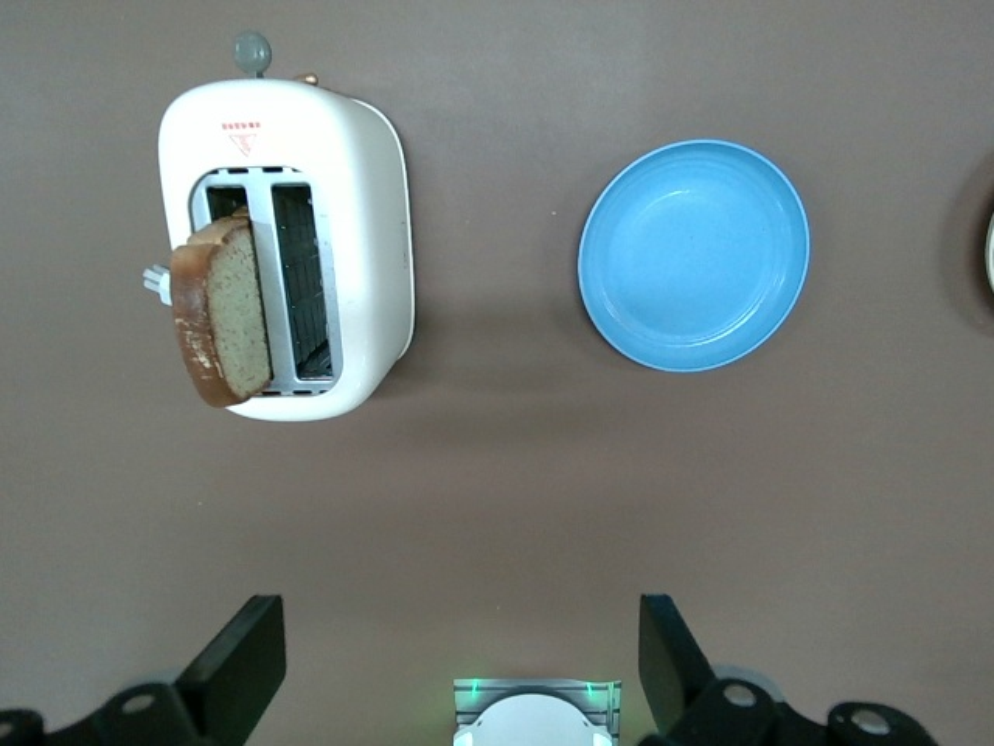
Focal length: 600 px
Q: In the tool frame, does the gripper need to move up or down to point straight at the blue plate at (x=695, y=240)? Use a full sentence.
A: In the end effector's frame, pointing straight at the blue plate at (x=695, y=240) requires the gripper to move up.
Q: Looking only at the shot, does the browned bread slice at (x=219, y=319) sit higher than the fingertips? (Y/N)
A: Y.
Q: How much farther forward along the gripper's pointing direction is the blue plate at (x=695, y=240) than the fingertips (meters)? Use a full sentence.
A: Depth-wise, along the approach, the blue plate at (x=695, y=240) lies in front of the fingers by 0.382 meters.
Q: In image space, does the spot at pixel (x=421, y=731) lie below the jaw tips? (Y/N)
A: Y.
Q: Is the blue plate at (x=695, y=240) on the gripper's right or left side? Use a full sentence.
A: In this image, the blue plate at (x=695, y=240) sits on the gripper's right.
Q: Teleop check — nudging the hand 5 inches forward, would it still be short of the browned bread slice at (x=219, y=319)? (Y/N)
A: Y
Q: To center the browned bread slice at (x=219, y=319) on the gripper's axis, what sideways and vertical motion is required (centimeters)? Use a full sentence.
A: The alignment correction needed for the browned bread slice at (x=219, y=319) in the gripper frame is 15.0 centimeters to the left and 8.1 centimeters up.
